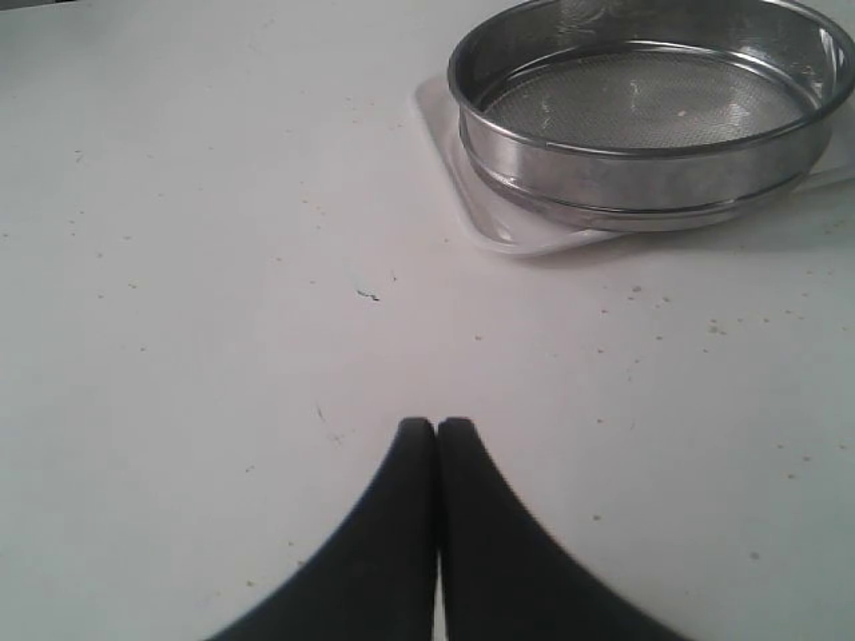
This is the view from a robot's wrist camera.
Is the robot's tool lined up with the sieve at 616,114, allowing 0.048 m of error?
No.
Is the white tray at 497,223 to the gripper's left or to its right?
Right.
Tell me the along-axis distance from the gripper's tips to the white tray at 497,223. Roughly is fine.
~24 cm.
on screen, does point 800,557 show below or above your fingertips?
Below.
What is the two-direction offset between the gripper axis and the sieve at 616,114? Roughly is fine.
12 cm to the right and 3 cm up.
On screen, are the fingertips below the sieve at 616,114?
Yes.
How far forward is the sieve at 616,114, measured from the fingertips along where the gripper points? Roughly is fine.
~32 cm.
